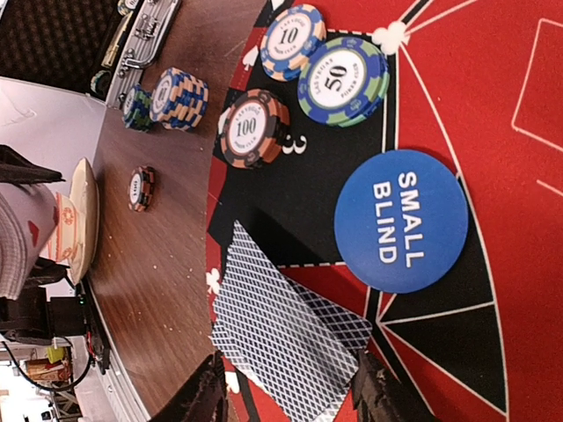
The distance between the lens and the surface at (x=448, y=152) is 88 mm.
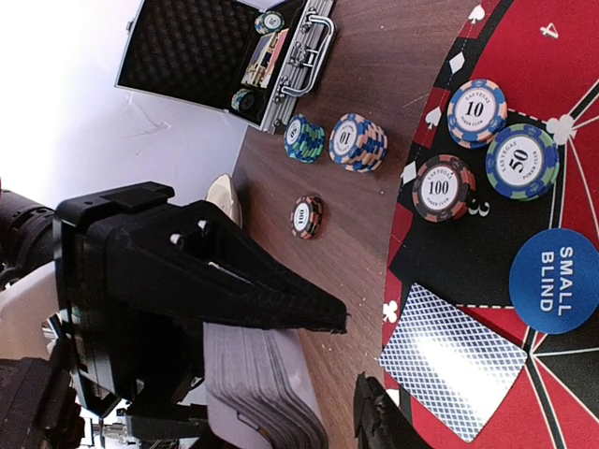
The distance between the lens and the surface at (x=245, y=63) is 490 mm.
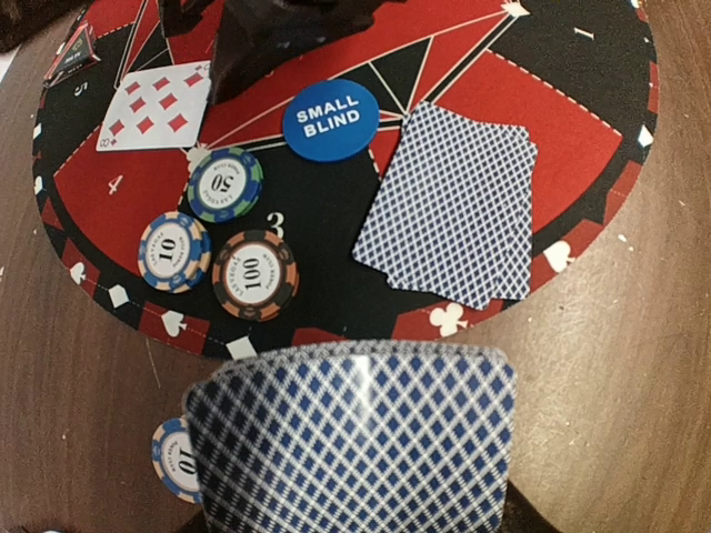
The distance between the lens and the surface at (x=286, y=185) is 173 mm.
